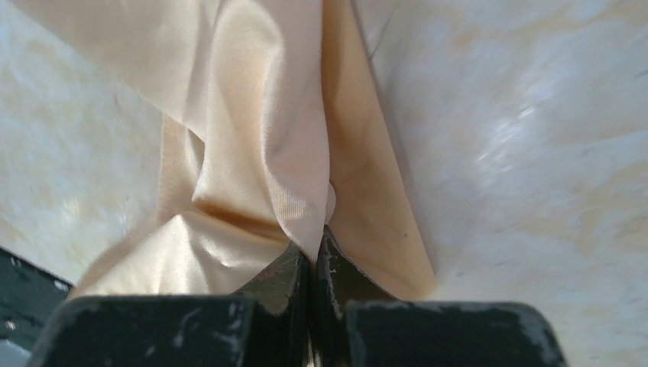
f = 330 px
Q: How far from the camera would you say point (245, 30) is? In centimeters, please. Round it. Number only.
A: 13
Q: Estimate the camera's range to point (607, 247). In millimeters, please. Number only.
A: 132
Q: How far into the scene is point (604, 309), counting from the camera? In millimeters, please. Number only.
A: 143
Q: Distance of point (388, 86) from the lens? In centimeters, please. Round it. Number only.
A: 13
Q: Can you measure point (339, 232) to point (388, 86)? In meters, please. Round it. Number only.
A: 0.07
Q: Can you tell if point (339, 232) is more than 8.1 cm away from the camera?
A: Yep
